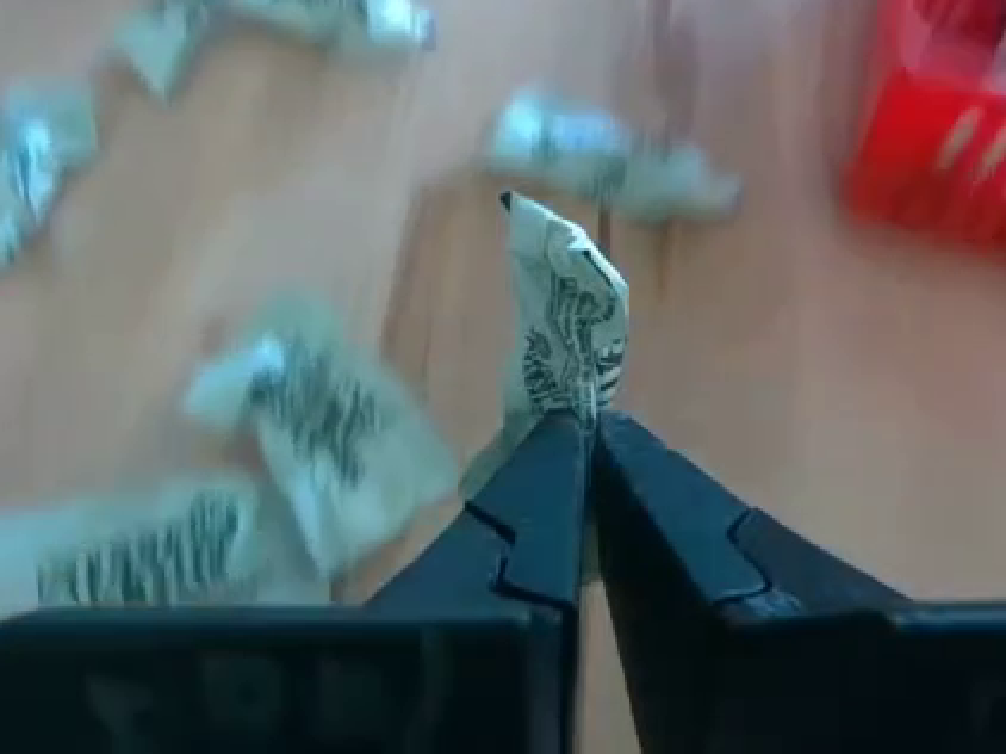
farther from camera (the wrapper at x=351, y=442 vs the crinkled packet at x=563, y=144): The crinkled packet
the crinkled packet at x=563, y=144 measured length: 60mm
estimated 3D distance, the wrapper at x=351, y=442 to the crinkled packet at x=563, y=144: 83mm
